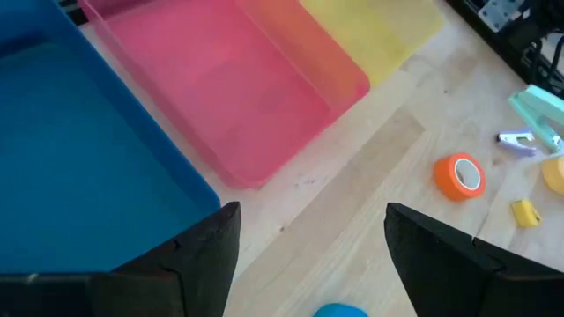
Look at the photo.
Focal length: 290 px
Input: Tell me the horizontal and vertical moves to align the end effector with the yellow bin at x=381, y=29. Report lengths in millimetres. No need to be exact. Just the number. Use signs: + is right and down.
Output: [141, -99]
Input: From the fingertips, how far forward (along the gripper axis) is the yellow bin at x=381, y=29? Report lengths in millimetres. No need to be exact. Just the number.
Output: 396
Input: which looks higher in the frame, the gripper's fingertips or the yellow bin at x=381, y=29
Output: the yellow bin at x=381, y=29
